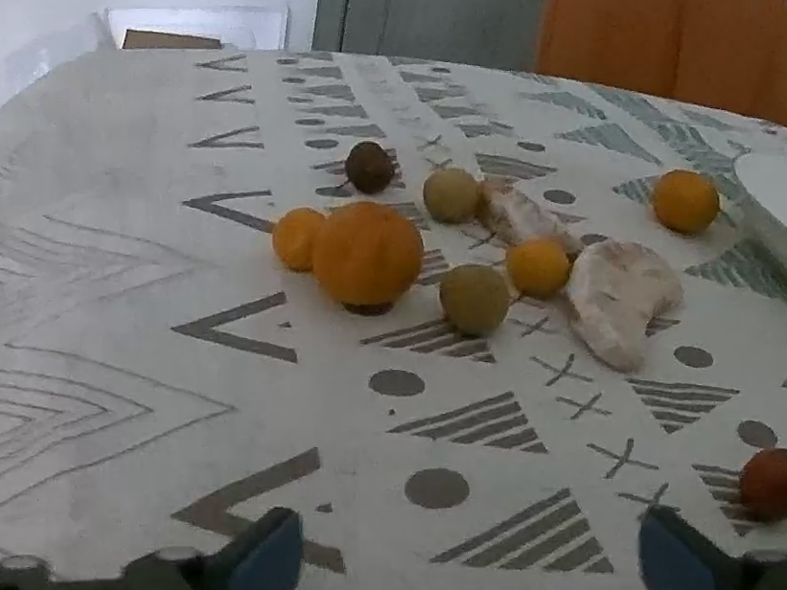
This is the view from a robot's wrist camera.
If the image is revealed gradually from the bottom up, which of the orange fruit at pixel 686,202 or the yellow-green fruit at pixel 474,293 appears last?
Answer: the orange fruit
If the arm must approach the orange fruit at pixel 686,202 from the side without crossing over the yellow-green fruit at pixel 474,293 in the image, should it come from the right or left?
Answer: right
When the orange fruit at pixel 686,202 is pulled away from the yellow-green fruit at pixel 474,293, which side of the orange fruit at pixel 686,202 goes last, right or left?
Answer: left
